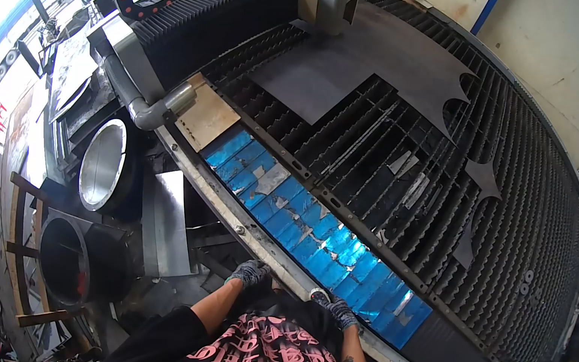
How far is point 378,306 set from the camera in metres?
0.700

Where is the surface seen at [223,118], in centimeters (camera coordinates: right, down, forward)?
(-27.3, -25.8, 89.7)

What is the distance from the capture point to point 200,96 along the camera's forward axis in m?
0.932

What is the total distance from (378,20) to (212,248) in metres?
1.974

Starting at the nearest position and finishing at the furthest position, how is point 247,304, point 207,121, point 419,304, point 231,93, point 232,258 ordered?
1. point 247,304
2. point 419,304
3. point 207,121
4. point 231,93
5. point 232,258

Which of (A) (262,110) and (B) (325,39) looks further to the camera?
(B) (325,39)

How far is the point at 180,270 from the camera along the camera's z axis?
4.321 feet

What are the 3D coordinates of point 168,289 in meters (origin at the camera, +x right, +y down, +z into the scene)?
(-0.855, 0.778, 1.342)

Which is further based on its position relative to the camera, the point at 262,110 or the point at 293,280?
the point at 262,110

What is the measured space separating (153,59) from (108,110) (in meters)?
1.235

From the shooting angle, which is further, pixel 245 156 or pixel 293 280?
pixel 245 156

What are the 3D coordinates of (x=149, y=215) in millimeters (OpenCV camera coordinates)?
(-982, 246, 1399)

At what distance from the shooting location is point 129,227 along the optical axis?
1516mm

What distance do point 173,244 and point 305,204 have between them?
3.862 feet

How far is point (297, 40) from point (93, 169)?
1.666 metres

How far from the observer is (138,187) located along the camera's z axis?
1423 mm

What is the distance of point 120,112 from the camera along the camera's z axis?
139.2 centimetres

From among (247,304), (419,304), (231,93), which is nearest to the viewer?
(247,304)

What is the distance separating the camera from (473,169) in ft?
2.926

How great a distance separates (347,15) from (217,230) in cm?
163.2

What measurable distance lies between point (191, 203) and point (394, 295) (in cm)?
124.8

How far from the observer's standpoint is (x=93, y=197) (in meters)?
1.205

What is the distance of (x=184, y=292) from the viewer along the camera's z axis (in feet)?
4.379
